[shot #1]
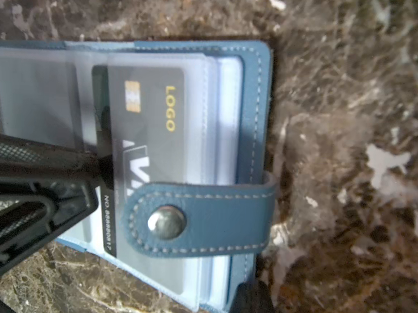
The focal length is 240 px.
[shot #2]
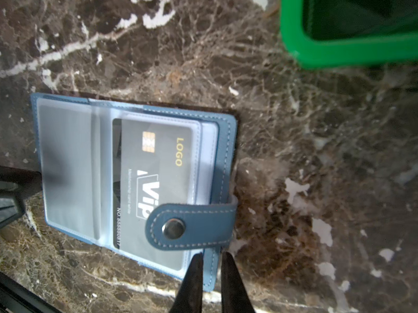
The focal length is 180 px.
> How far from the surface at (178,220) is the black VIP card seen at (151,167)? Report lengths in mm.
41 millimetres
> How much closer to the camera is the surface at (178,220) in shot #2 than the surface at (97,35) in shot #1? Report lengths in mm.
43 millimetres
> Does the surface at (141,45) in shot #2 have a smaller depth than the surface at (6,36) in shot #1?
Yes
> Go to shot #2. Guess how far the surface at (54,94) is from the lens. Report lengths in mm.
137 millimetres
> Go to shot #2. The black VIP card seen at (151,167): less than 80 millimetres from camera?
No
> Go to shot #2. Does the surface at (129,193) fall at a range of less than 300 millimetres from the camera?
Yes
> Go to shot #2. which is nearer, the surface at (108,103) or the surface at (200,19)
The surface at (200,19)
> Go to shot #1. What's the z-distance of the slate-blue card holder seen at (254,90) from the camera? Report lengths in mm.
78 millimetres
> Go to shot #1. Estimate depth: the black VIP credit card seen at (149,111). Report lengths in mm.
99 millimetres
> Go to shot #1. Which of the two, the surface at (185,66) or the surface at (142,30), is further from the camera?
The surface at (142,30)
